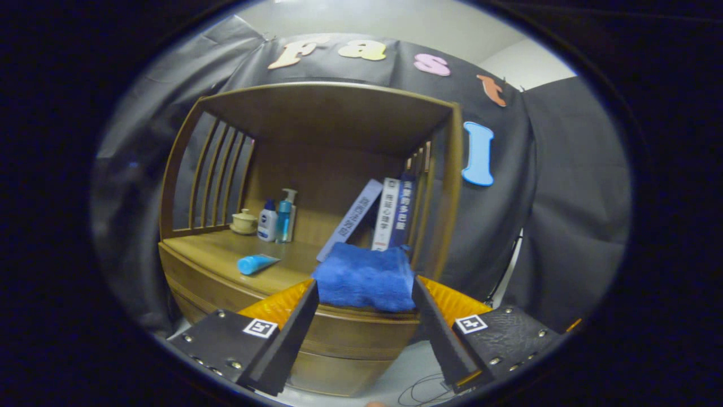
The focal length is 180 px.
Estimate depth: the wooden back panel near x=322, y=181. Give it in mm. Its depth is about 586 mm.
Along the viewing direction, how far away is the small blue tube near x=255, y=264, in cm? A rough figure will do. Roughly 28 cm from the viewpoint.
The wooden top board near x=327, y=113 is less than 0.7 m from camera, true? Yes.
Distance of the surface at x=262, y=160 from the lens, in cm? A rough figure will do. About 57 cm.
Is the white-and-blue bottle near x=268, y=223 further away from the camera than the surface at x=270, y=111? Yes.
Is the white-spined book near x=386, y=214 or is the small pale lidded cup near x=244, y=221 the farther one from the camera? The small pale lidded cup is farther.
